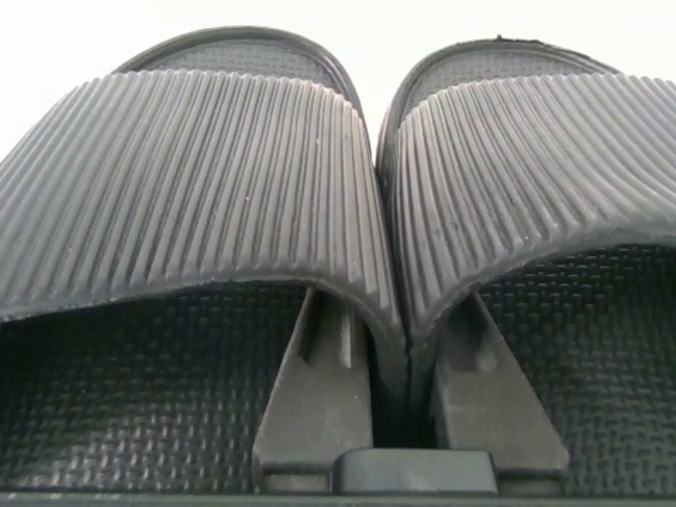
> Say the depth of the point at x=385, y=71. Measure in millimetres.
The point at x=385, y=71 sits about 327 millimetres away.
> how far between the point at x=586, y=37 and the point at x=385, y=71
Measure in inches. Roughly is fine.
About 6 inches, straight-line.
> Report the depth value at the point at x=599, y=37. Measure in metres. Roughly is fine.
About 0.33 metres from the camera.
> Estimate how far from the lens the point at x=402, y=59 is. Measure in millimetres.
Roughly 327 millimetres from the viewpoint.
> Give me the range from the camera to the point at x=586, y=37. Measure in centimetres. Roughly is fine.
33 centimetres or so.
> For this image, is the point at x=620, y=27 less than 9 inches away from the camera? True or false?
false
